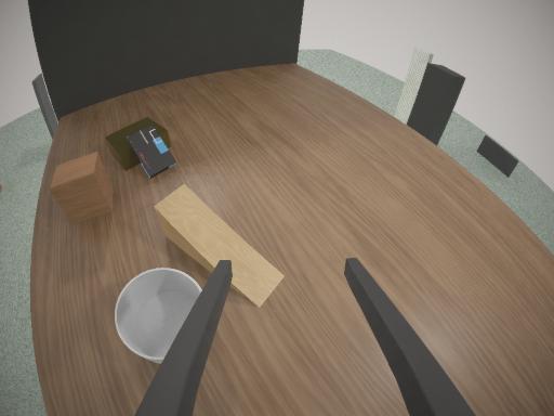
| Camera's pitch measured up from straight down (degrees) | 43 |
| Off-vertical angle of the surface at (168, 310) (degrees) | 90 |
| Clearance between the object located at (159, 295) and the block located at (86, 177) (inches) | 6.3 |
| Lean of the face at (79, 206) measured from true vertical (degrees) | 0 |
